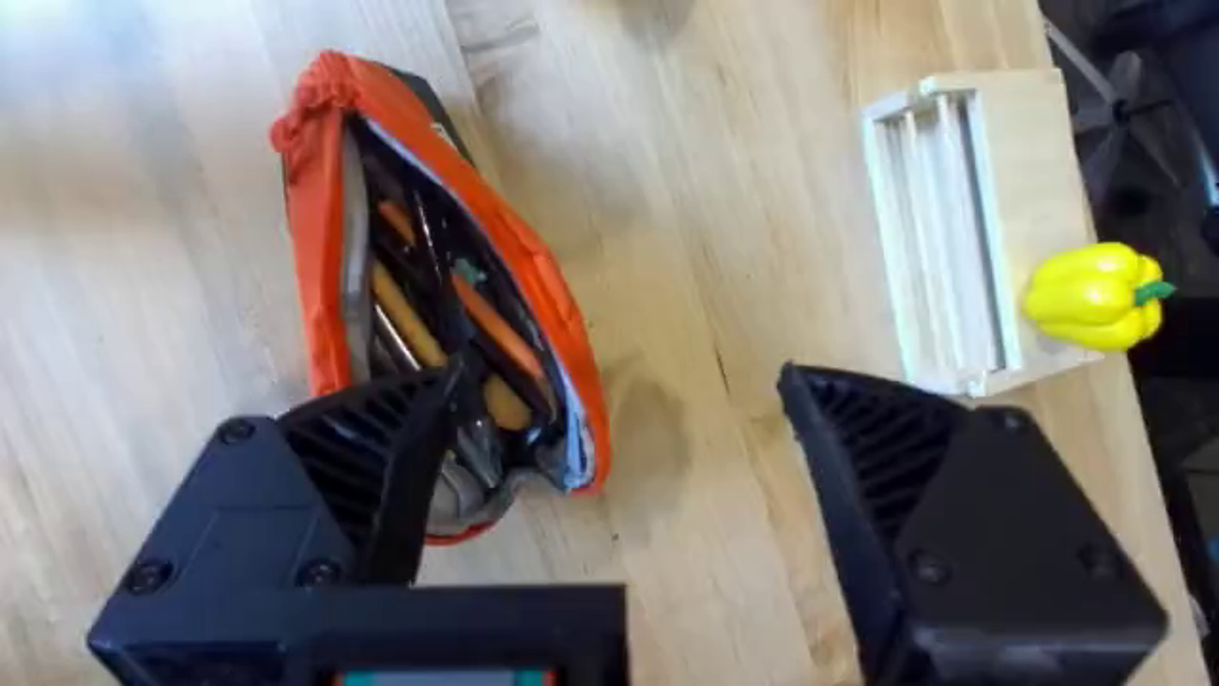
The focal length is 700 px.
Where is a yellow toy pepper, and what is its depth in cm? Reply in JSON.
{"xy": [1094, 298], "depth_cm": 37.5}
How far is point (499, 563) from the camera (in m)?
0.38
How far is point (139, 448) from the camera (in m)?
0.33
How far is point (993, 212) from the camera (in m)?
0.42
